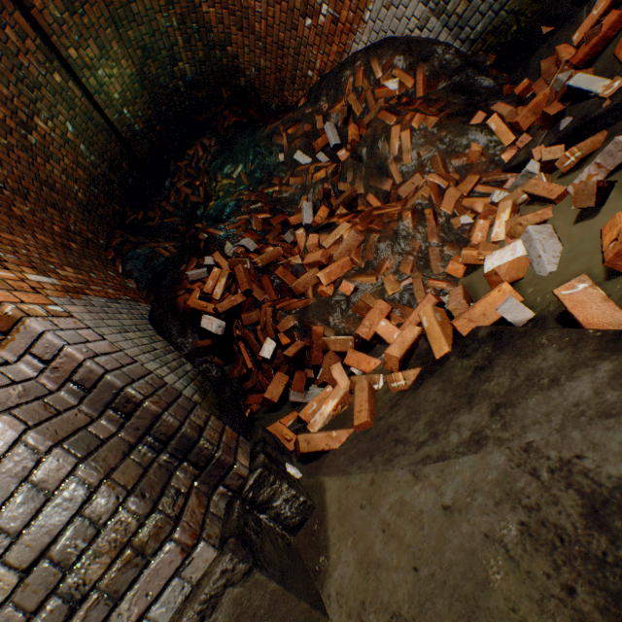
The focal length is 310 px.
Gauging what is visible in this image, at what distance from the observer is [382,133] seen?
3.19 m

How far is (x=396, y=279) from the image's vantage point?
2.55 m

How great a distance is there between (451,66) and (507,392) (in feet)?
13.0

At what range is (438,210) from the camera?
2617 mm

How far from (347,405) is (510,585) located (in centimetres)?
122

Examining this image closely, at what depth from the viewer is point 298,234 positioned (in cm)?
361

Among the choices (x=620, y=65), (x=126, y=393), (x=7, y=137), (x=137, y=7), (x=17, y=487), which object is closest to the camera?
(x=17, y=487)

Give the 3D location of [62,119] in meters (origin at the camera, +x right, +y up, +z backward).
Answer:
(-3.36, 2.60, -4.21)

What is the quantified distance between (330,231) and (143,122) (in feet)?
15.9

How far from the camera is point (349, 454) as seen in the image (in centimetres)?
142

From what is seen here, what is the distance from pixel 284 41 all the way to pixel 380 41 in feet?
5.87

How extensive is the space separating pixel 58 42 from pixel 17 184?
1.78 meters

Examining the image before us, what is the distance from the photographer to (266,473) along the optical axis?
126cm

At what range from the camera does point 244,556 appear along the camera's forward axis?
0.99 meters

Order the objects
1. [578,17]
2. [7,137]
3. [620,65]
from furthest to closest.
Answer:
[7,137]
[578,17]
[620,65]

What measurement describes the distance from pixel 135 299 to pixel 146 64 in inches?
150

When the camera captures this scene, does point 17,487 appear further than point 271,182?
No

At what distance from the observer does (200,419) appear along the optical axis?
59.4 inches

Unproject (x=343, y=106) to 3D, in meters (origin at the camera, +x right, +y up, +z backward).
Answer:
(0.43, 2.69, -4.09)

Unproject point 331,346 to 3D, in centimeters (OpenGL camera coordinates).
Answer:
(16, -28, -243)

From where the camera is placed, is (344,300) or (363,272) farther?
(363,272)

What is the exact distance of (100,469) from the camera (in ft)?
3.38

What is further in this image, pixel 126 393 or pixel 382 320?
pixel 382 320
